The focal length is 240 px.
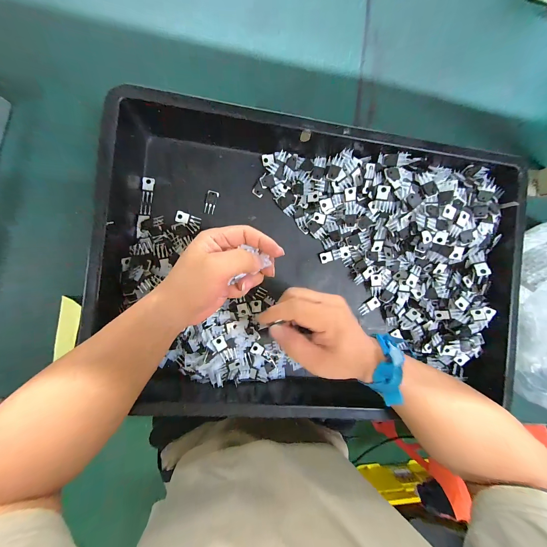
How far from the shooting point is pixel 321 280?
0.373m

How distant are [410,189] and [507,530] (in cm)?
35.6

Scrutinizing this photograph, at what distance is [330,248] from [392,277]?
4.15 inches

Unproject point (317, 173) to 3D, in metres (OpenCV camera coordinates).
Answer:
(0.063, -0.143, 0.345)

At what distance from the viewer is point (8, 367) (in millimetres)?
355

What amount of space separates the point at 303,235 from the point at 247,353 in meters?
0.193

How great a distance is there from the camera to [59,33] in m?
0.344

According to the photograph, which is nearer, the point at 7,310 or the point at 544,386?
the point at 544,386

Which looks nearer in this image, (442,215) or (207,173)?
(442,215)

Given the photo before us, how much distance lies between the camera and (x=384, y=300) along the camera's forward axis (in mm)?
376

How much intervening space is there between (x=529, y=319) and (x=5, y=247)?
779 mm

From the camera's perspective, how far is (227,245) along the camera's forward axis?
242 mm

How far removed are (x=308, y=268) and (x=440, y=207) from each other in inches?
7.56

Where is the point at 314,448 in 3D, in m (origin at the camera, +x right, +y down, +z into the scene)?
(0.061, 0.259, 0.355)

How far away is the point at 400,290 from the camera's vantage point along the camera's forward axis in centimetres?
36.8

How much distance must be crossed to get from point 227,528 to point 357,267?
0.329 meters

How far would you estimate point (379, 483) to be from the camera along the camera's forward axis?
42.31 inches

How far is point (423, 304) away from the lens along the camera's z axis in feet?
1.207

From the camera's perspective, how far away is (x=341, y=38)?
39.6 centimetres

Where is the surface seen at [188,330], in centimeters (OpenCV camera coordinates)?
(-11.1, 7.5, 31.4)

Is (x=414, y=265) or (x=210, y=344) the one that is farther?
(x=414, y=265)
